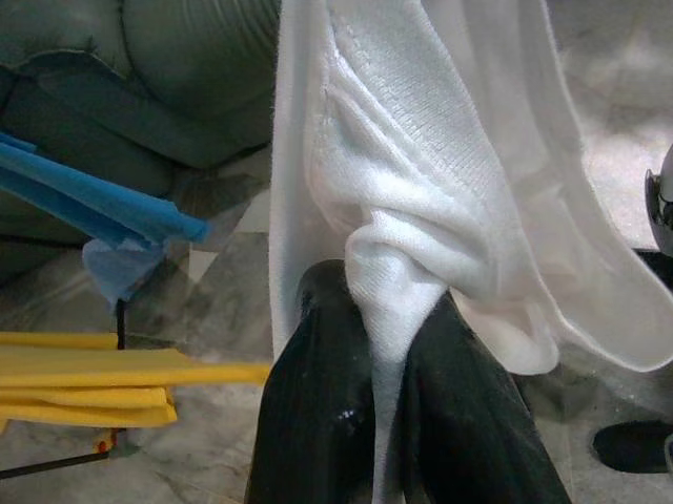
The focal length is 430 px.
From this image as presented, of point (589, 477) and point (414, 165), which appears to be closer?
point (414, 165)

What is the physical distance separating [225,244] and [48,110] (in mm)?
461

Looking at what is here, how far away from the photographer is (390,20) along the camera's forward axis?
67 mm

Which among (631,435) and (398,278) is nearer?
(398,278)

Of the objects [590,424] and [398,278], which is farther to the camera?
[590,424]

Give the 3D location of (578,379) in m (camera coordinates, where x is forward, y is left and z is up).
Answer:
(0.698, -0.391, -0.210)

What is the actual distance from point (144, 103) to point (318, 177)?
0.935 m

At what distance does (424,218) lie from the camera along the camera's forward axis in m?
0.073

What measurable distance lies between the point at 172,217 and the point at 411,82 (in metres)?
0.733

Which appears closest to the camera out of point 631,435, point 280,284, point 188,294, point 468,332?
point 468,332

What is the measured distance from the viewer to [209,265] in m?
1.097

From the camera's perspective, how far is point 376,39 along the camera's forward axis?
6.8 centimetres

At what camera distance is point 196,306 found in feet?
3.542

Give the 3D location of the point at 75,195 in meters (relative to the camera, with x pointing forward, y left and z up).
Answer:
(0.643, 0.399, 0.084)

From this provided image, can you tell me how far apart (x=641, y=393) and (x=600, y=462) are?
124 millimetres

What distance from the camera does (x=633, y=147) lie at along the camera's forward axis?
78.3cm

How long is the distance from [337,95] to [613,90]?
38.60 inches

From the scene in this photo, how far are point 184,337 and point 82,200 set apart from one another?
1.676 feet

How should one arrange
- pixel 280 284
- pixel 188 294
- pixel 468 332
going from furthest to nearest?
pixel 188 294
pixel 280 284
pixel 468 332

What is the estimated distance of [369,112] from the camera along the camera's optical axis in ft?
0.232

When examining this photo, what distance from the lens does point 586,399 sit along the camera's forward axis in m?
0.685

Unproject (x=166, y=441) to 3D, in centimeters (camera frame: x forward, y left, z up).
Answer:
(101.4, 41.1, -45.2)

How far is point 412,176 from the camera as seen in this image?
72 mm
